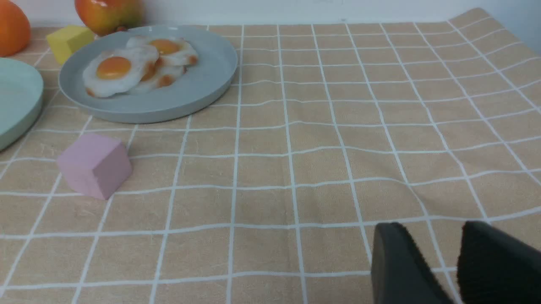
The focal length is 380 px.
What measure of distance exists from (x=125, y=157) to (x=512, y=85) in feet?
1.32

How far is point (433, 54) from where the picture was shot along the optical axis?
47.8cm

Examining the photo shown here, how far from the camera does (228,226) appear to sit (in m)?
0.28

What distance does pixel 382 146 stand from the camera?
34.4 centimetres

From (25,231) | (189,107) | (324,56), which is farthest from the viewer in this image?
(324,56)

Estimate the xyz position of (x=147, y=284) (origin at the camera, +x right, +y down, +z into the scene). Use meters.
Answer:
(-0.084, 0.081, 0.248)

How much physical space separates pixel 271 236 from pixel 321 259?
0.125 feet

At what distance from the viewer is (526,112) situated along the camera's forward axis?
1.258 ft

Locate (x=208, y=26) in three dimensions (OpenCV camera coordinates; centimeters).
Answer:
(-9.8, -18.5, 53.7)

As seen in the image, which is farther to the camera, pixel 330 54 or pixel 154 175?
pixel 330 54

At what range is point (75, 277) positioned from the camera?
25.1 cm

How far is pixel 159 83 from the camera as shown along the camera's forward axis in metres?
0.42

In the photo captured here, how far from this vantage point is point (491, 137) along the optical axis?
1.165 feet

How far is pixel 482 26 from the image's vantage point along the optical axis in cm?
51.4

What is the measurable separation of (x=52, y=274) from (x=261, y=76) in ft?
0.93

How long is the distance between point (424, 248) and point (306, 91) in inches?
8.41

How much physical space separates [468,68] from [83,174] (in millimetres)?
418

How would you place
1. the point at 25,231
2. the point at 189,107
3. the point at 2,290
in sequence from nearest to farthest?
the point at 2,290 → the point at 25,231 → the point at 189,107

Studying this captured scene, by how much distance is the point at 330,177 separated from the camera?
312 mm

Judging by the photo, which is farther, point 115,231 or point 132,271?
point 115,231

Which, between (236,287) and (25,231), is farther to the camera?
(25,231)

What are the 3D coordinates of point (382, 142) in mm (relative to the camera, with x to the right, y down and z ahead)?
(95, -15, 350)

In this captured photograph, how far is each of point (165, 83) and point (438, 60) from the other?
1.059 ft
